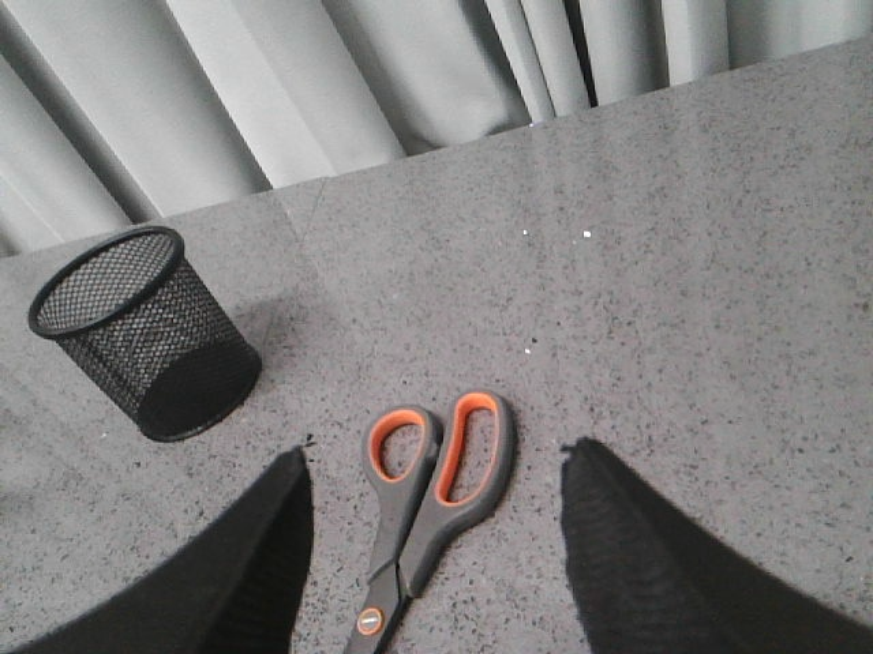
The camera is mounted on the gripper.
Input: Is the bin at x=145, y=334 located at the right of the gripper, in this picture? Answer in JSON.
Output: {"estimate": false}
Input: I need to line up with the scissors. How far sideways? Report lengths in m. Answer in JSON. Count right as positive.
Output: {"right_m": -0.004}
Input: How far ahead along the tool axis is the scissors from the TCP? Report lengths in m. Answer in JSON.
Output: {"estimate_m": 0.148}
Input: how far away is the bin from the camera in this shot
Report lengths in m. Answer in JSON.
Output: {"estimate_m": 0.348}
